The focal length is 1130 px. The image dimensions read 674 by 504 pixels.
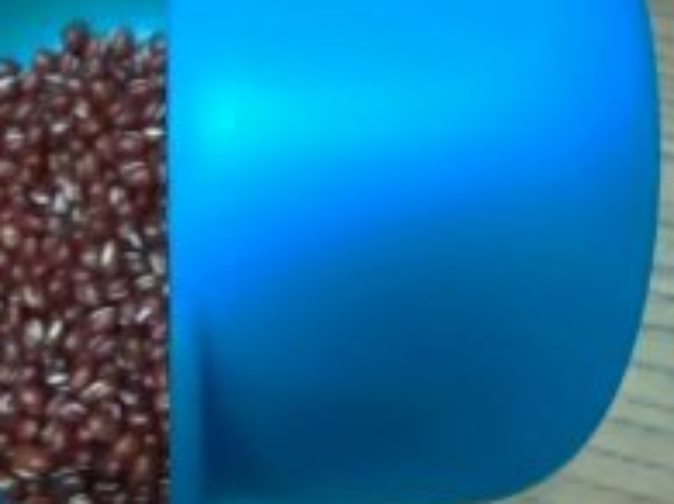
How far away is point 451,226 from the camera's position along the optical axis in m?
0.100

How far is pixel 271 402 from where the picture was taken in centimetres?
10.0

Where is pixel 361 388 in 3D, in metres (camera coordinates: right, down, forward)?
(0.002, 0.012, 0.102)

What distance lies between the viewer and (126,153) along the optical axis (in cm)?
26.2

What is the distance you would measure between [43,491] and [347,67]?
0.185 metres

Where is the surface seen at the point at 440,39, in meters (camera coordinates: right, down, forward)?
(0.009, -0.019, 0.101)

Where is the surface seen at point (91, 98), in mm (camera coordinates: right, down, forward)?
(-60, -37, 271)

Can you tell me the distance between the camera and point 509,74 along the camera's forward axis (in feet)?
0.333

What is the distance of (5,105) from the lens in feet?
0.899

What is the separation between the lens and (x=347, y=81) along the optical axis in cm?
9.7

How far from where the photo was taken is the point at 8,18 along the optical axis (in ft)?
0.889

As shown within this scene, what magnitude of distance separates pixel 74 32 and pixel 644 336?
0.167 metres

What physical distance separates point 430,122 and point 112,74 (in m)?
0.188

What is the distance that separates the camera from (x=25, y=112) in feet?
0.889

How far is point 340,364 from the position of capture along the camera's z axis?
0.100 m
